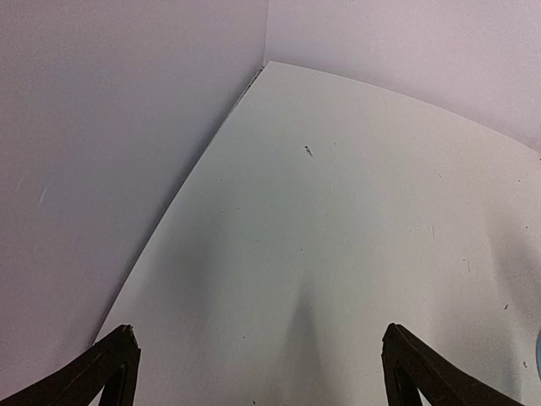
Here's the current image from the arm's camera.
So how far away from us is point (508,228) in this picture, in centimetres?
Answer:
Point (508,228) sits about 22.4cm away.
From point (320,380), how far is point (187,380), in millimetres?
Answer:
Just about 78mm.
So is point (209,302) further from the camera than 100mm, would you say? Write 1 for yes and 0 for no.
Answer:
1
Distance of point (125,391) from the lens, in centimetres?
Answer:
I'd say 7.8cm.
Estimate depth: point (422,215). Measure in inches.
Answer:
About 9.0in.
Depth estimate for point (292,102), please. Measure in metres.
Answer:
0.331m, roughly.
